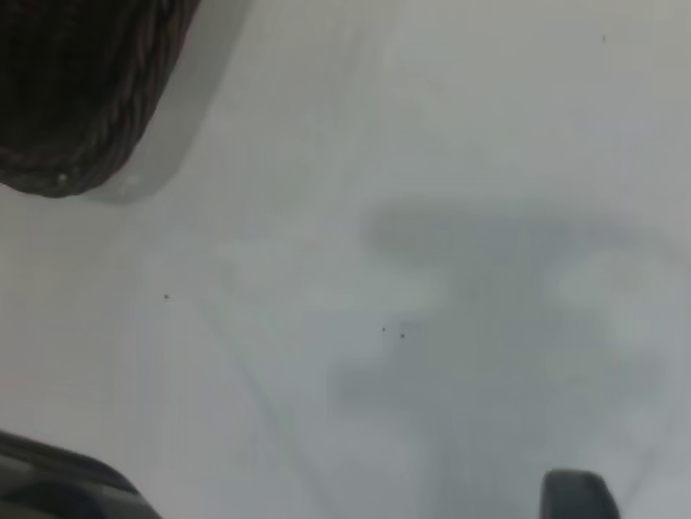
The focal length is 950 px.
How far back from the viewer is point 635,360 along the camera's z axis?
471 millimetres

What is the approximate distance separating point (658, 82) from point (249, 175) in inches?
8.12

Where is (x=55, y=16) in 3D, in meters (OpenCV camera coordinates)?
(-0.131, -0.110, 0.448)

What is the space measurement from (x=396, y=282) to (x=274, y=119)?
9.9 centimetres

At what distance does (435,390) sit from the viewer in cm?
46.9

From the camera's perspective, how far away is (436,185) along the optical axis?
468 millimetres

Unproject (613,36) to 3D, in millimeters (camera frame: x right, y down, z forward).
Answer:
(131, -109, 468)

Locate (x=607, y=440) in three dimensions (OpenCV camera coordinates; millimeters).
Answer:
(132, 91, 471)

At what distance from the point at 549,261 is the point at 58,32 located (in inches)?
10.01

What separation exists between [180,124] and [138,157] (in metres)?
0.026

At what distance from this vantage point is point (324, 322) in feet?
1.535

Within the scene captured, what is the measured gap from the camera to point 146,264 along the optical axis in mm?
466

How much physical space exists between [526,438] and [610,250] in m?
0.103

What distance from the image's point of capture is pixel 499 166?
1.535 feet

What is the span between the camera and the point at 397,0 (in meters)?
0.466

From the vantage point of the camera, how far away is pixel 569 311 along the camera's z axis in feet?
1.541

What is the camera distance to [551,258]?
469 mm
